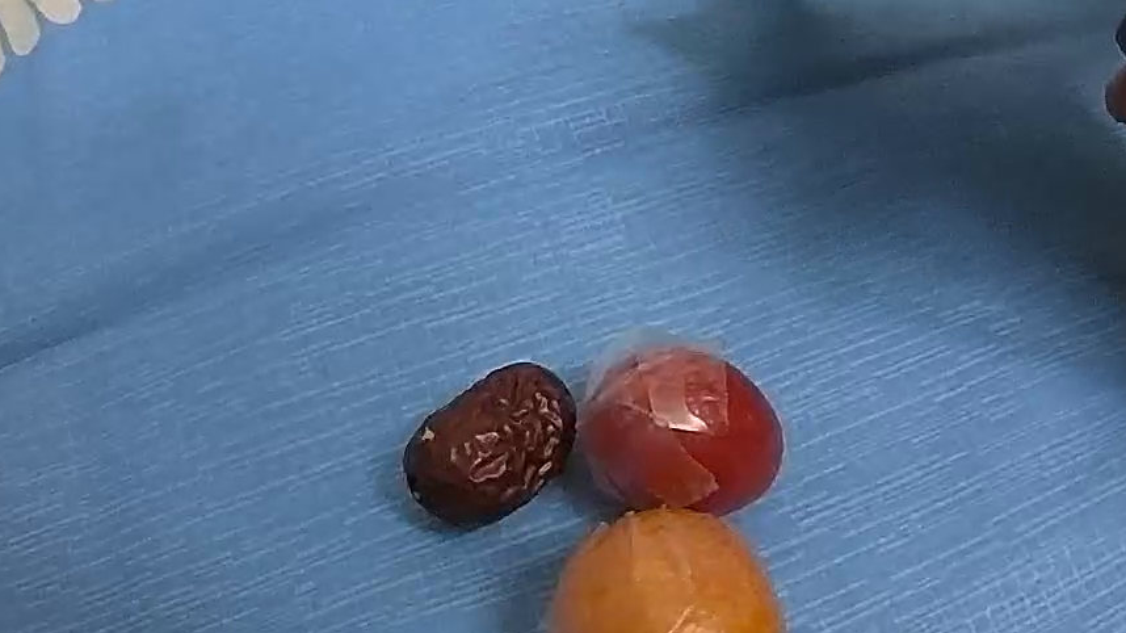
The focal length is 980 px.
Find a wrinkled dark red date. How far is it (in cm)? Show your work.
Location: (491, 440)
Opposite edges: (415, 503), (571, 394)
Span in pixels = √((571 - 415)² + (503 - 394)²) = 190 px
Physical span ≈ 3.2 cm
Depth = focal length · physical span / span in pixels = 980 · 3.2 / 190 = 16.5 cm
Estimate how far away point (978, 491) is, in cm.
16.5
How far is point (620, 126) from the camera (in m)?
0.211
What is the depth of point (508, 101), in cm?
21.8
